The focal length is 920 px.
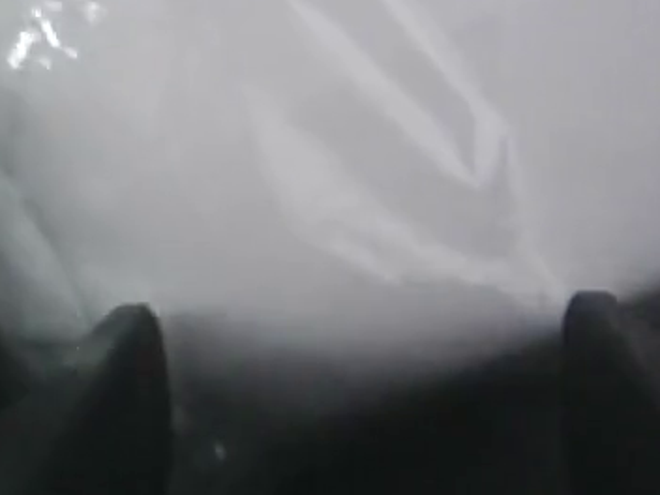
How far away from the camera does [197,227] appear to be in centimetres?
13.8

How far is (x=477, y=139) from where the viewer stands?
0.140 m

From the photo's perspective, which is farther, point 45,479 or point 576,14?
point 576,14

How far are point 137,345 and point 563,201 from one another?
69mm

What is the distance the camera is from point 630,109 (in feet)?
0.462

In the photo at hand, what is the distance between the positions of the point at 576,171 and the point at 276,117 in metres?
0.047

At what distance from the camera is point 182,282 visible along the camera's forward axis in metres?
0.141

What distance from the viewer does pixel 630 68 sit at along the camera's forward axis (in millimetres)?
140

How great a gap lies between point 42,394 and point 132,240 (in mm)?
44

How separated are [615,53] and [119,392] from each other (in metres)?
0.088

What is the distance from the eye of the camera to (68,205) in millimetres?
139

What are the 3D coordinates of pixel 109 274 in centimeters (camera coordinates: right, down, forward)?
(-3.3, 0.4, 14.1)

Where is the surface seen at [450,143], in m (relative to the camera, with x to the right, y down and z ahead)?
(0.018, -0.016, 0.140)

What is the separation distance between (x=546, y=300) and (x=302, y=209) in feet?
0.132

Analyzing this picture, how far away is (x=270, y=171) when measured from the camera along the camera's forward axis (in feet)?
0.452

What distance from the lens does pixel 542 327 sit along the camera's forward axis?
0.474 feet

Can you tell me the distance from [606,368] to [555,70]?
55mm

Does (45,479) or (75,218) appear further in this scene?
(75,218)

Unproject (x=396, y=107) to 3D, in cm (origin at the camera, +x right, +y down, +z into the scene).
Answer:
(1.0, -2.1, 13.9)

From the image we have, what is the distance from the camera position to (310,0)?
13.7 cm

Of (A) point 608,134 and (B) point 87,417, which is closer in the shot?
(B) point 87,417
